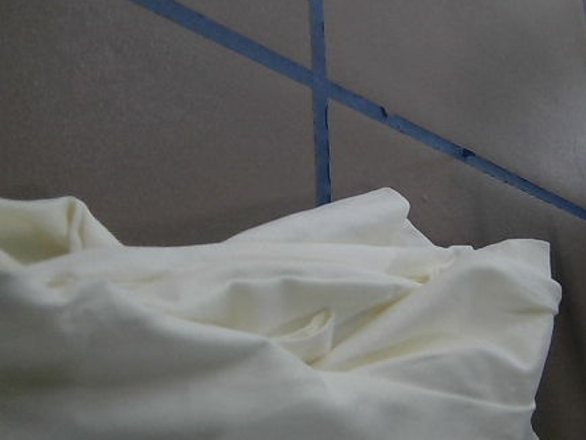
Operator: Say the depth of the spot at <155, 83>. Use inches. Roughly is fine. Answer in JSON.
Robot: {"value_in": 10}
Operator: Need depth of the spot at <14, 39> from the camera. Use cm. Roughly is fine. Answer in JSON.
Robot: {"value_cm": 22}
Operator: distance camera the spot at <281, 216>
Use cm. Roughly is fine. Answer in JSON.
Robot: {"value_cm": 27}
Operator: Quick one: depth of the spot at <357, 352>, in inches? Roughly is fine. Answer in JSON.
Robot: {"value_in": 10}
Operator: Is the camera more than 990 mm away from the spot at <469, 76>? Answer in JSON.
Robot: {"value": false}
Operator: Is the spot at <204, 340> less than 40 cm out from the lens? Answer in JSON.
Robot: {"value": true}
